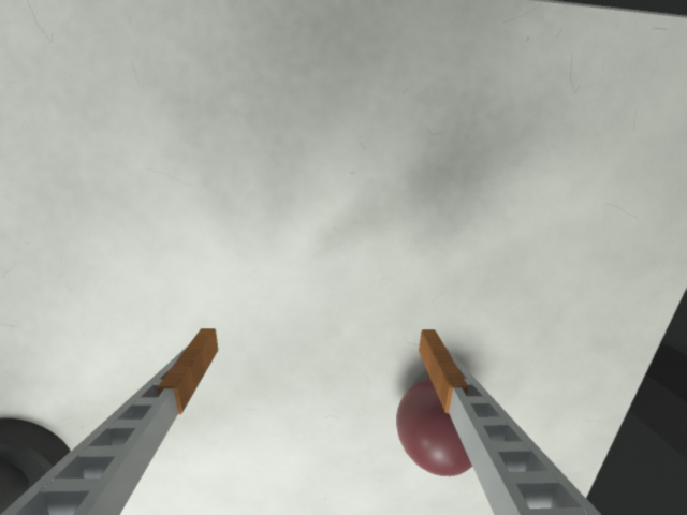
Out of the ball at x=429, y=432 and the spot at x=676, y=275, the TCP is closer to the ball at x=429, y=432.
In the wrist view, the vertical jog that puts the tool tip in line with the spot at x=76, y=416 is 0.12 m down.
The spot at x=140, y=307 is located 0.16 m from the end effector's fingertips.
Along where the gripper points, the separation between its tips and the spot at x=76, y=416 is 0.07 m.
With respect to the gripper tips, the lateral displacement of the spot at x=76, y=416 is 0.21 m left.
